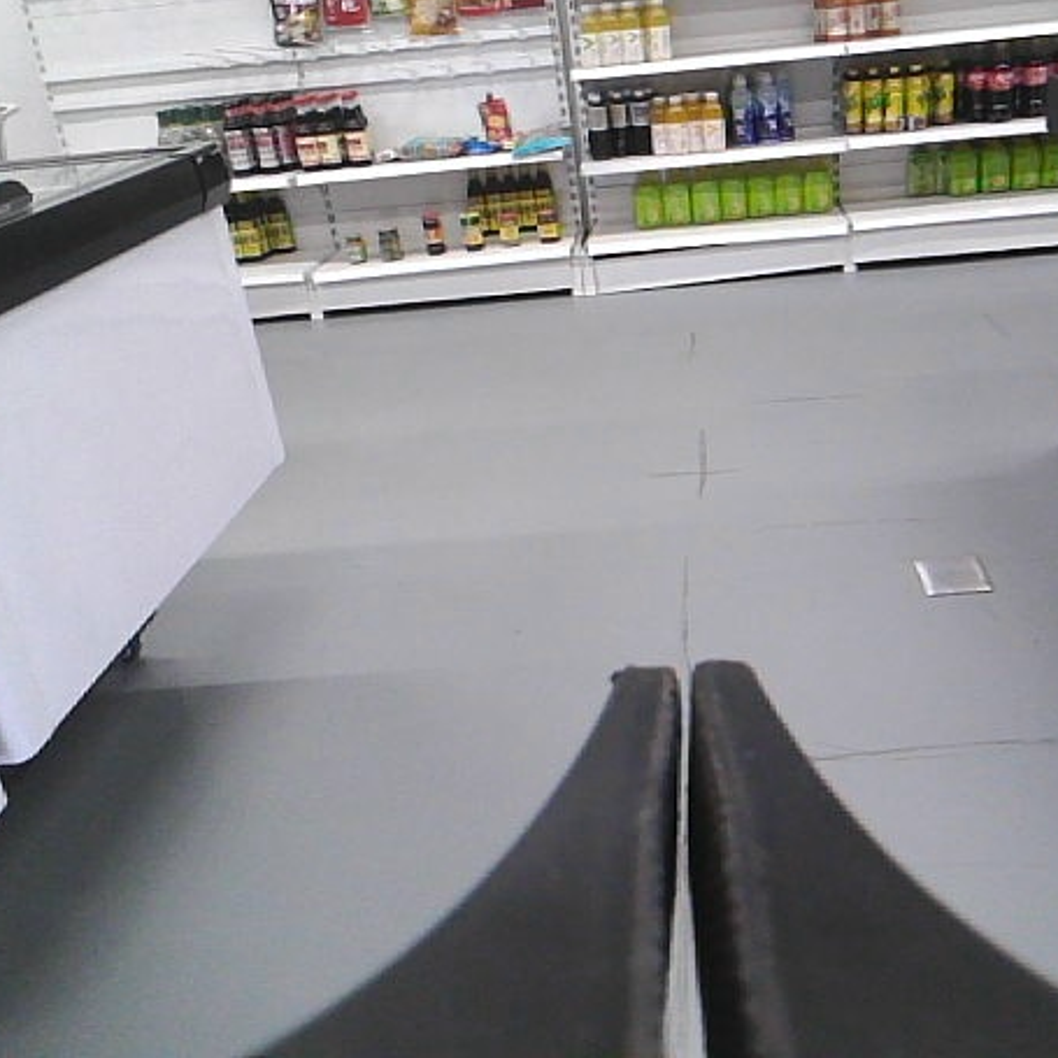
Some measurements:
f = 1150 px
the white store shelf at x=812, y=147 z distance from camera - 3.884m.
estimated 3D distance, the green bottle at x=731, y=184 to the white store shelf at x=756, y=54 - 0.445m.
